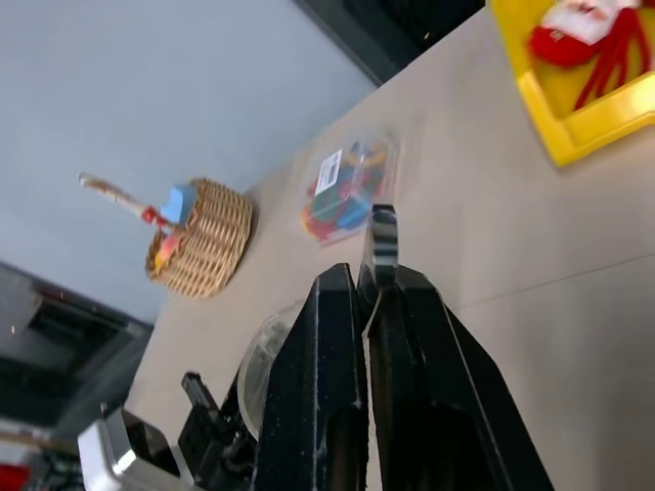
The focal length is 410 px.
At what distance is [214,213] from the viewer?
0.611 metres

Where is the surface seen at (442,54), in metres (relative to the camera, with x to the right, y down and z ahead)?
(0.146, -0.234, 0.497)

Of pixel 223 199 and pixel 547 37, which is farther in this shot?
pixel 223 199

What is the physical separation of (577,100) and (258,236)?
449 mm

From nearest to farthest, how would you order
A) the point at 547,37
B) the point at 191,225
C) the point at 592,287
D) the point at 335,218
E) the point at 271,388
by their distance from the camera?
the point at 271,388, the point at 592,287, the point at 547,37, the point at 335,218, the point at 191,225

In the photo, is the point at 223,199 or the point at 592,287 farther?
the point at 223,199

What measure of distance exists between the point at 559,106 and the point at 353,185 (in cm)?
18.6

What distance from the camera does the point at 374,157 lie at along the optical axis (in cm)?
44.2

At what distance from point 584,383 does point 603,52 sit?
0.786 feet

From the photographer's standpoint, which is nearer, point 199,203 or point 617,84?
point 617,84

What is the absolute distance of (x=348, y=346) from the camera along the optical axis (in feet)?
0.212

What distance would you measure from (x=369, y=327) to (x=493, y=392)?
0.080 ft

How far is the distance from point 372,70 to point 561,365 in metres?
0.616

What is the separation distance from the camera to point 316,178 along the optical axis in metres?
0.471

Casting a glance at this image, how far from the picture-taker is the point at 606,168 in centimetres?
26.8

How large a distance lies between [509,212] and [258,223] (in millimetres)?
424

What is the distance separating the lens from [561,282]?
25.6 cm

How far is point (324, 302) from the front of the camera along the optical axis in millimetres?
74

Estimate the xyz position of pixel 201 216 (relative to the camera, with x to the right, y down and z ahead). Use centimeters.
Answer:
(-18.1, -4.2, 60.0)

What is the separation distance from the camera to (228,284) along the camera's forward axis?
0.628 meters

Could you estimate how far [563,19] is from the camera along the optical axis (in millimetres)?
309

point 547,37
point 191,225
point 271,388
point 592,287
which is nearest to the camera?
point 271,388

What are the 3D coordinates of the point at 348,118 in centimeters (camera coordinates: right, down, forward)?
(3.7, -18.9, 60.6)
